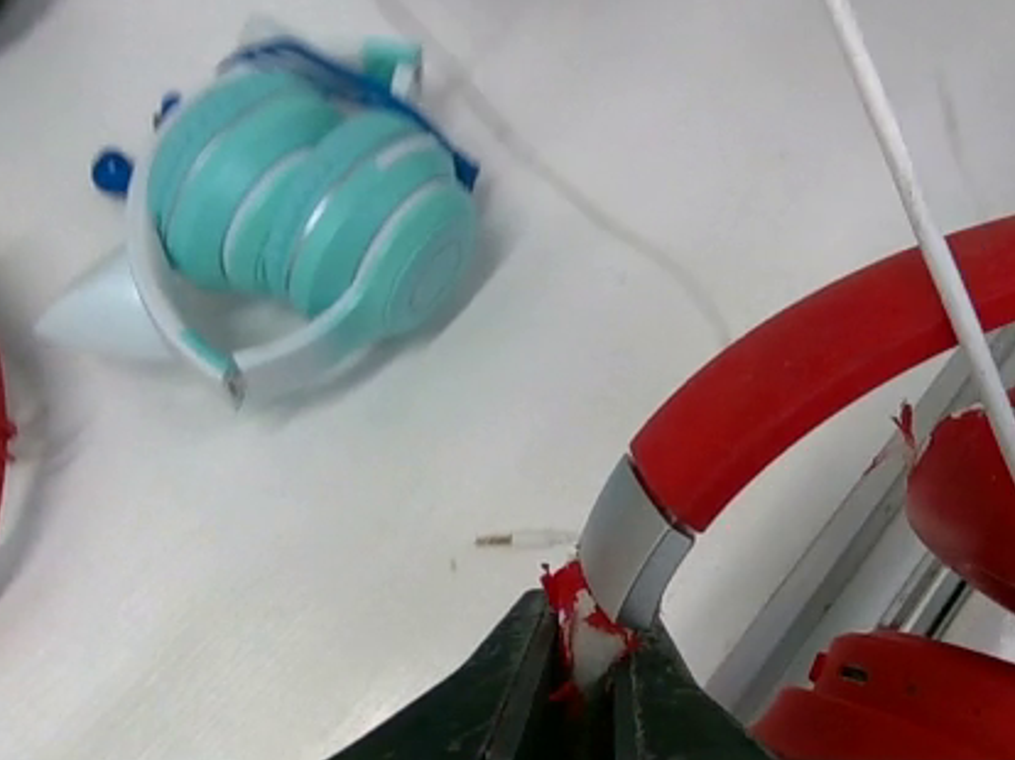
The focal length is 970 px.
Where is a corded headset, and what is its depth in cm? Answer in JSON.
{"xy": [292, 185], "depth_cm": 34.4}
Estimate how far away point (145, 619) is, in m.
0.373
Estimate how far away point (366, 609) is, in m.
0.383
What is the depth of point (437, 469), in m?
0.398
